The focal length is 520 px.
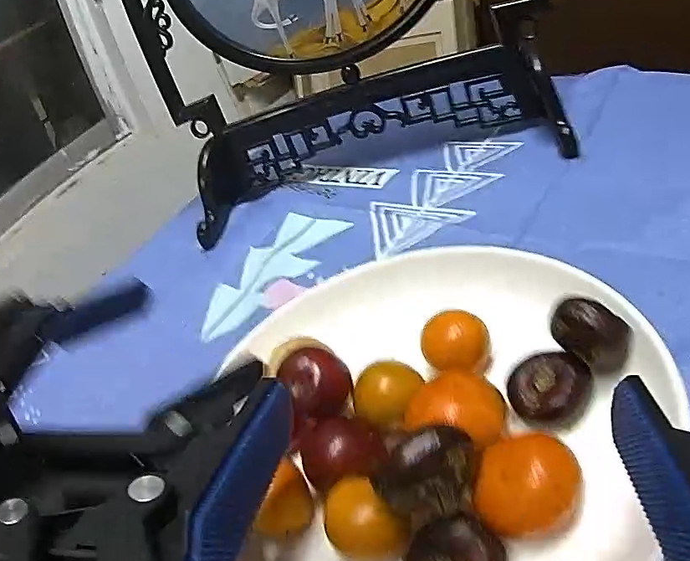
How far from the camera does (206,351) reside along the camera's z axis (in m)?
0.387

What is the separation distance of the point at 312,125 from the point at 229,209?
5.38 inches

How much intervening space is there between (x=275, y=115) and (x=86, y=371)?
0.313m

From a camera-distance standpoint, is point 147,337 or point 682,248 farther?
point 147,337

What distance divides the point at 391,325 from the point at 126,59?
1.283 metres

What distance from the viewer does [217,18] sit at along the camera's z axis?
0.456 meters

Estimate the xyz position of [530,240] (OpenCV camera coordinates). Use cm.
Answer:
(12.9, -2.7, 34.2)

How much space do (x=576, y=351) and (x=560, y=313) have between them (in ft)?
0.062

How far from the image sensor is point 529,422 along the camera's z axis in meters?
0.221

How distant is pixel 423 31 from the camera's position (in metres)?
1.177

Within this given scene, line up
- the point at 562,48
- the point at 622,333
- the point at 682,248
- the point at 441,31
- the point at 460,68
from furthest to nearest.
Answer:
the point at 441,31 → the point at 562,48 → the point at 460,68 → the point at 682,248 → the point at 622,333

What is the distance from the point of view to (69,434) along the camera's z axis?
5.60 inches

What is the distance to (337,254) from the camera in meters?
0.419

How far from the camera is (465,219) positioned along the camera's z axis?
0.392 m

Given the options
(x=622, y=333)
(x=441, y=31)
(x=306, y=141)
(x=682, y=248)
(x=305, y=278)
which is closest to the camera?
(x=622, y=333)

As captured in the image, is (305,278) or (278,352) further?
(305,278)

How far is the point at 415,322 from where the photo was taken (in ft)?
1.005

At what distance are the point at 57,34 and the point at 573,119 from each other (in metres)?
1.379

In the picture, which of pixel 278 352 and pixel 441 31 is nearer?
pixel 278 352

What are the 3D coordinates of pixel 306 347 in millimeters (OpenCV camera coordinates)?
(-19, 32, 251)

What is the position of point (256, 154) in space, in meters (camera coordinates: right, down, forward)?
(-0.099, -0.134, 0.544)

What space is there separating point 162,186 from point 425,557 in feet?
4.554

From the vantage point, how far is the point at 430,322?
262 millimetres
